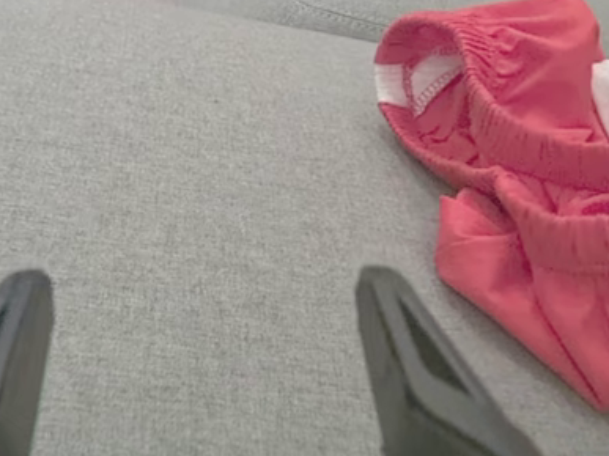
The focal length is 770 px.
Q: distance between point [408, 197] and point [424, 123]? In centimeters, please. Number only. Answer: 4.0
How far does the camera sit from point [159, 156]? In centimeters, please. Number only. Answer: 27.6
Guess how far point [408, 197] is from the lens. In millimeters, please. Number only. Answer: 296
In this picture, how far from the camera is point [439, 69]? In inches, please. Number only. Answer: 12.5
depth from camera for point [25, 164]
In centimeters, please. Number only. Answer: 25.0
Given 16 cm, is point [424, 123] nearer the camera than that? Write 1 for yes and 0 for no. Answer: 0
